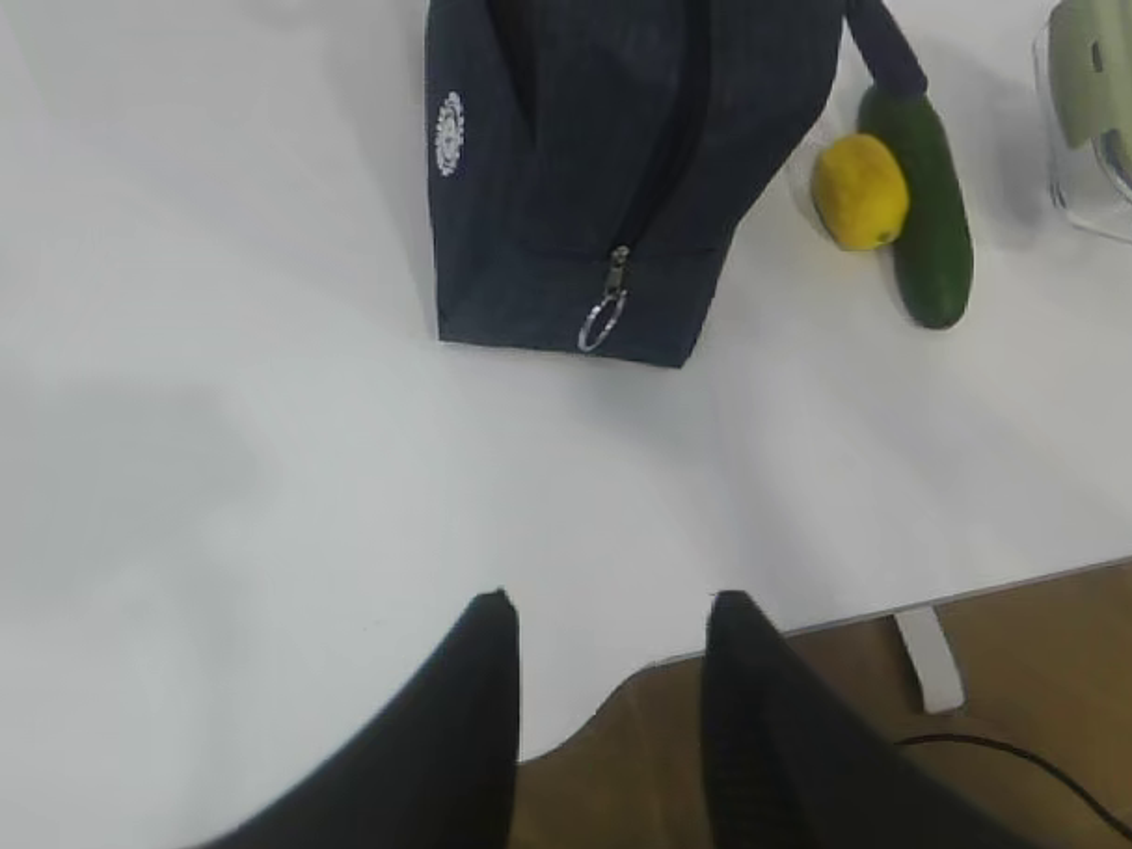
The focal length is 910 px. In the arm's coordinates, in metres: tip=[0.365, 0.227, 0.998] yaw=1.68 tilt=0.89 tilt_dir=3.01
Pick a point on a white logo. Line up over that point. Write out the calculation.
White logo: pixel (449, 131)
Spot straight below the gripper: (400, 828)
Error right in the picture ≈ -0.015 m (measured in the arm's xy plane; from this camera angle, the point appears right of the landing spot)
Error up in the picture ≈ 0.295 m
Picture right, in the arm's axes = (cos(yaw), sin(yaw)) = (cos(1.68), sin(1.68)) = (-0.109, 0.994)
Picture up, in the arm's axes = (-sin(yaw), cos(yaw)) = (-0.994, -0.109)
Move = error right × picture right + error up × picture up = -0.015 × (-0.109, 0.994) + 0.295 × (-0.994, -0.109) = (-0.292, -0.047) m
Target = tip + move = (0.365, 0.227) + (-0.292, -0.047) = (0.073, 0.180) m
Distance to move = √((-0.292)² + (-0.047)²) = 0.296 m
Already lined up (within 0.02 m)? 0.296 ≥ 0.02, so no
